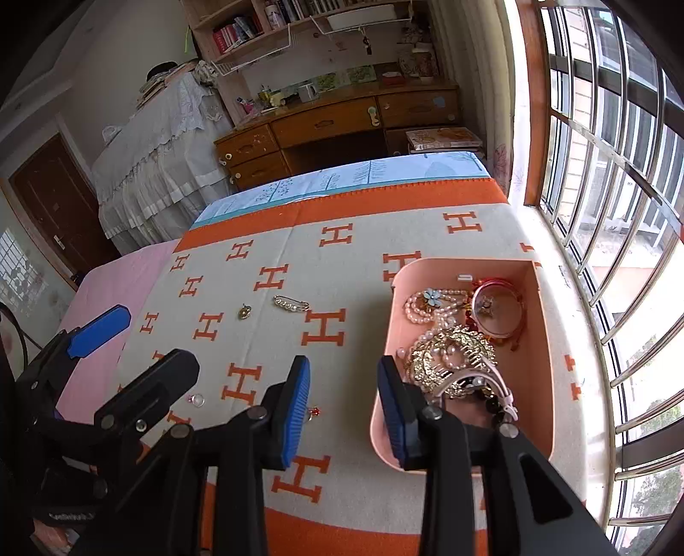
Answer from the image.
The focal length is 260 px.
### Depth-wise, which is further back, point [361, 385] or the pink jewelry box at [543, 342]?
The more distant is point [361, 385].

